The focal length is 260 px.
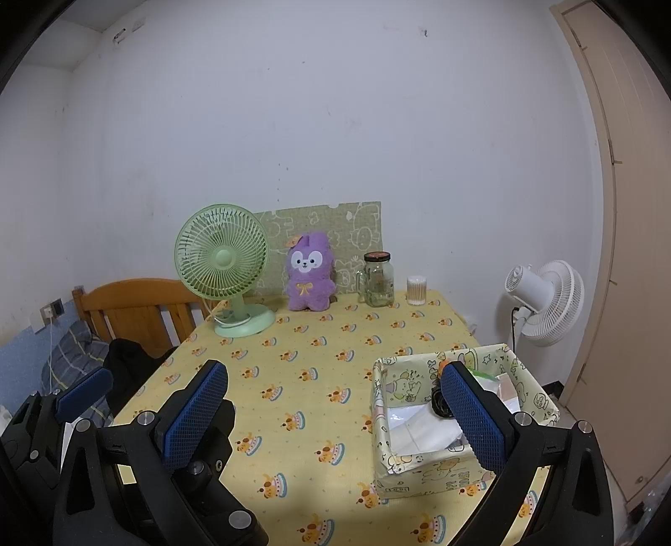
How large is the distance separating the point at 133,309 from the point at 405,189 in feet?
3.763

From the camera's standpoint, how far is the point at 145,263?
820mm

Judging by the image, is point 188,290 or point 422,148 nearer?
point 422,148

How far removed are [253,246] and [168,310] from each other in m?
0.591

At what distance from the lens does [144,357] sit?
79.7 centimetres

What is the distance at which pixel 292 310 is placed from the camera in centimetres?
75.1

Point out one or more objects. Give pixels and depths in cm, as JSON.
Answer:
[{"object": "white floor fan", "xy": [545, 303], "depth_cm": 60.6}, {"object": "patterned open box", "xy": [419, 476], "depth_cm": 18.5}]

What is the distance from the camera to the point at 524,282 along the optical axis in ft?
2.008

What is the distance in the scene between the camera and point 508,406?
0.757ft

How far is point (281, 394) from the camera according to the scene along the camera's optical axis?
0.416m

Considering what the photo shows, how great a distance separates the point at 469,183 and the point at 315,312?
630 mm

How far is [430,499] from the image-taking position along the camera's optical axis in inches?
8.06

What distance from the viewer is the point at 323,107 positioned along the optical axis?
64.1 centimetres

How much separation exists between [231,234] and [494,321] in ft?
3.076

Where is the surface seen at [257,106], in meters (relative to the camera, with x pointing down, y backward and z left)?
(-0.572, -0.639, 0.240)

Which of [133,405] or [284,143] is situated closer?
[133,405]

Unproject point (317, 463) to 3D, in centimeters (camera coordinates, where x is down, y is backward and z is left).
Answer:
(22.4, -28.0, 2.1)

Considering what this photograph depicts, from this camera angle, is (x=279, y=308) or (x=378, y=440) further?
(x=279, y=308)
